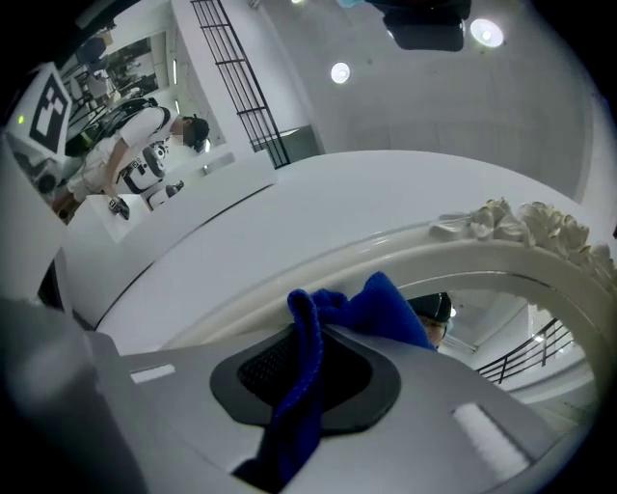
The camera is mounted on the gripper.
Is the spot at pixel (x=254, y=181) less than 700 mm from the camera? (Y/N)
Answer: N
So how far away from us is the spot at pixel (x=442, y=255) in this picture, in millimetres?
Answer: approx. 98 mm
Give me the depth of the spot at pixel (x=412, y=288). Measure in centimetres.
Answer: approx. 11 cm
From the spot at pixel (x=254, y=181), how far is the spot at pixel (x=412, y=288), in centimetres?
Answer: approx. 107 cm
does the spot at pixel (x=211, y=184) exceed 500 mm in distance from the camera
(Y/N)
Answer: Y
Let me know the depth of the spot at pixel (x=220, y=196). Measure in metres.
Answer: approx. 0.83 m
